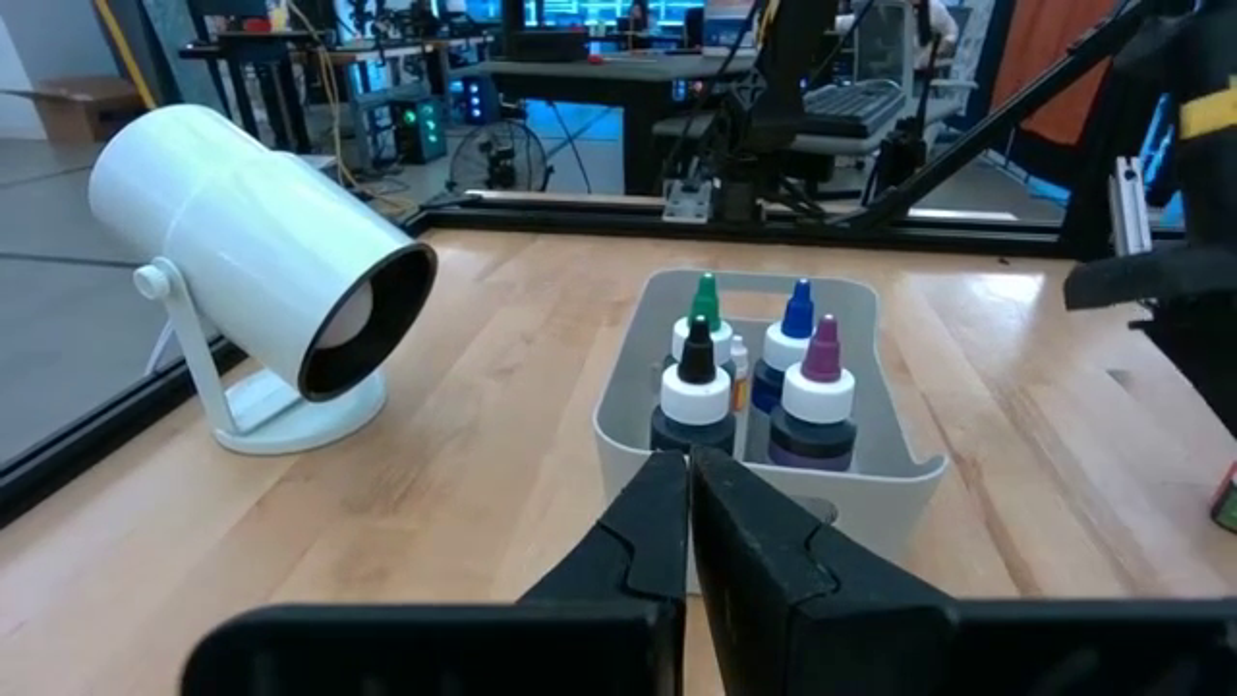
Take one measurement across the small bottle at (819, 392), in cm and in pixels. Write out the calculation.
Physical span ≈ 2.7 cm
Edge pixels: (784, 389), (853, 395)
Span in pixels = √((853 - 784)² + (395 - 389)²) = 69 px
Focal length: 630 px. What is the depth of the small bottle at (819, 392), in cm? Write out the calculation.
Distance from the camera = focal length × physical span / span in pixels = 630 × 2.7 / 69 = 24.7 cm
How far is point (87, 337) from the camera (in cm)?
225.7
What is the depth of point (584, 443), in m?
0.380
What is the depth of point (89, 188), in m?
0.326
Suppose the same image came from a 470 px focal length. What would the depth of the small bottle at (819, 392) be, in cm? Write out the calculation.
Distance from the camera = focal length × physical span / span in pixels = 470 × 2.7 / 69 = 18.4 cm
